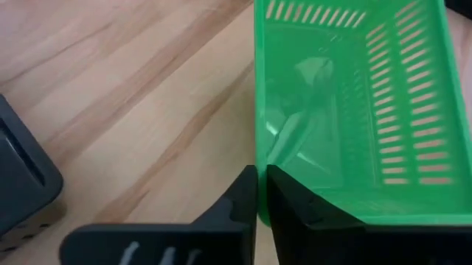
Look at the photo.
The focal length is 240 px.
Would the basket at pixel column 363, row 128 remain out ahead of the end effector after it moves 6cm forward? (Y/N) Y
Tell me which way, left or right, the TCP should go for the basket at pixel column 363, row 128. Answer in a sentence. To center on the basket at pixel column 363, row 128, the arm must translate right.
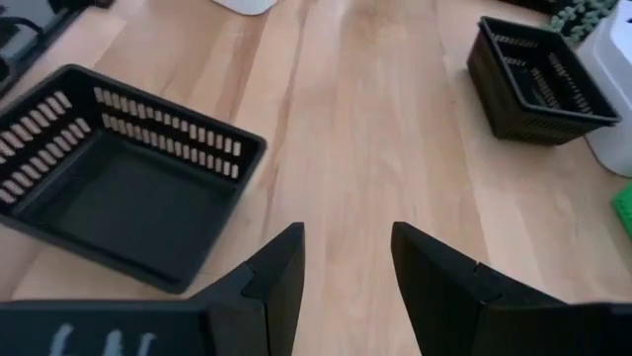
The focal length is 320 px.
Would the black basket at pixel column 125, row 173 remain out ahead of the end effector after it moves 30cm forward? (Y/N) N
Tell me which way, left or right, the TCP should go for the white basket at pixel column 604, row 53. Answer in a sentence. To center on the white basket at pixel column 604, row 53, the arm must translate right.
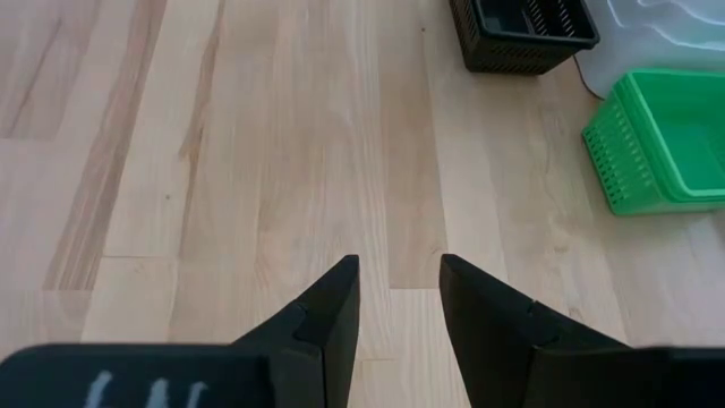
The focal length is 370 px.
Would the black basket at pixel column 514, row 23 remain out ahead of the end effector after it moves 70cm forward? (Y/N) N
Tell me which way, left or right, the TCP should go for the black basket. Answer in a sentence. To center on the black basket, the arm must translate right.
